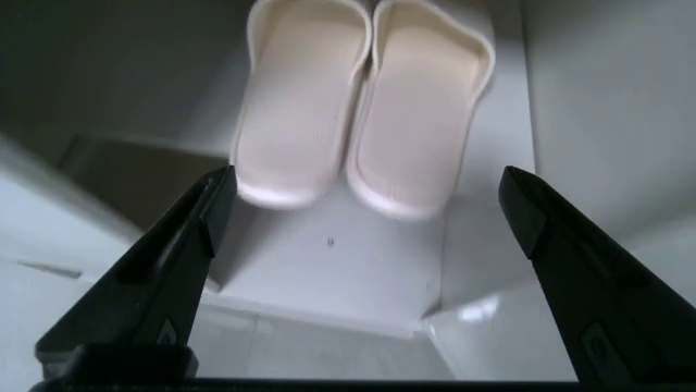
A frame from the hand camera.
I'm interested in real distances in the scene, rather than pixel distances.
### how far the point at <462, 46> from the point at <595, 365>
About 0.227 m apart.

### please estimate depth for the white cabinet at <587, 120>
The depth is 0.203 m.

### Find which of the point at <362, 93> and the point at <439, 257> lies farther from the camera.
I think the point at <439, 257>.

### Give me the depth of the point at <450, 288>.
Approximately 0.434 m.

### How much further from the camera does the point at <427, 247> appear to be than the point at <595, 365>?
About 0.374 m further away.

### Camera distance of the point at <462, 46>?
About 0.254 m.

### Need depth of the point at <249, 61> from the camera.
Maybe 0.277 m.

